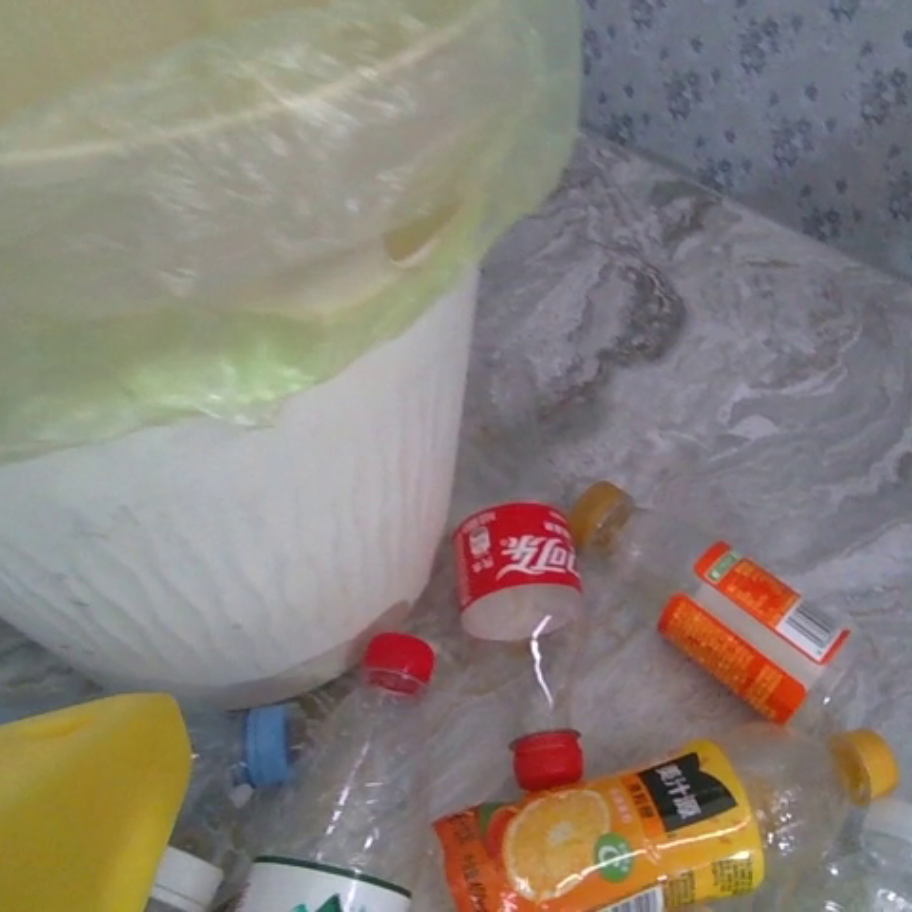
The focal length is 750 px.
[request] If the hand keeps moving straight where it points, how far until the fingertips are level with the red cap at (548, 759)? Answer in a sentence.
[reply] Along the tool axis, the red cap at (548, 759) sits beyond the tool tip by 16.1 cm.
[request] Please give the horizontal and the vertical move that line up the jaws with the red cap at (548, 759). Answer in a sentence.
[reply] Centering the claw on the red cap at (548, 759) means moving it 0.3 cm to the left and 18.0 cm down.
